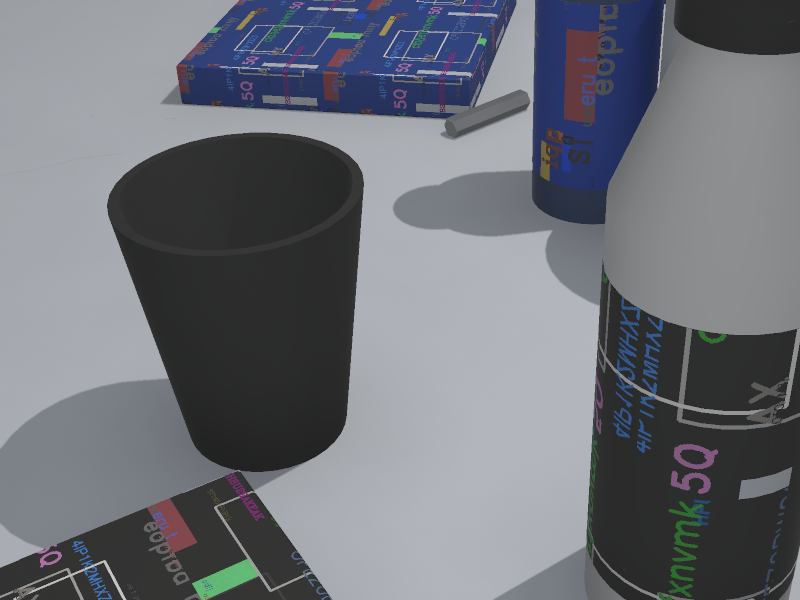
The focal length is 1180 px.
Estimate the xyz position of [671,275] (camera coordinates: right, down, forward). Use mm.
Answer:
(52, -5, 227)

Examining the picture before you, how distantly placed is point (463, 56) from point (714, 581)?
336 mm

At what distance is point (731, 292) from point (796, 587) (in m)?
0.12

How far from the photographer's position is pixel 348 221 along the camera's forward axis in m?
0.31

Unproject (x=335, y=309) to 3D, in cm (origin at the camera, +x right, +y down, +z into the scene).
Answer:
(-1.8, 0.3, 32.3)

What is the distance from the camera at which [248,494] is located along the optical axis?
30.0 cm

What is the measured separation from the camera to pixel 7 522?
33.4cm

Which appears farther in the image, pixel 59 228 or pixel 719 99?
pixel 59 228

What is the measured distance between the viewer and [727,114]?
0.21 meters

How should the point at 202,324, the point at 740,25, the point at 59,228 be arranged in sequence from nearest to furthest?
the point at 740,25, the point at 202,324, the point at 59,228

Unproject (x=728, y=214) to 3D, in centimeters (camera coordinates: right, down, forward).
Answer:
(6.1, -1.6, 21.8)

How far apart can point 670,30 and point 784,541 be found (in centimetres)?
19.2

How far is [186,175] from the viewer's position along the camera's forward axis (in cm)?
34.7

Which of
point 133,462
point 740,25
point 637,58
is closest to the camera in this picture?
point 740,25

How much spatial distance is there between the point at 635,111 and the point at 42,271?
23.0cm

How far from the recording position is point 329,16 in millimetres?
601

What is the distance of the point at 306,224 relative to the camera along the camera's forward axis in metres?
0.36

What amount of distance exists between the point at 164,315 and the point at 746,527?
15.7 cm

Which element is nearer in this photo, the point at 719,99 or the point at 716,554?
the point at 719,99

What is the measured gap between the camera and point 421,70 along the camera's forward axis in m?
0.54

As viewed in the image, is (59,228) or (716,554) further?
(59,228)

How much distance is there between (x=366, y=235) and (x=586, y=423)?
13.6 centimetres

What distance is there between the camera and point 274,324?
311mm
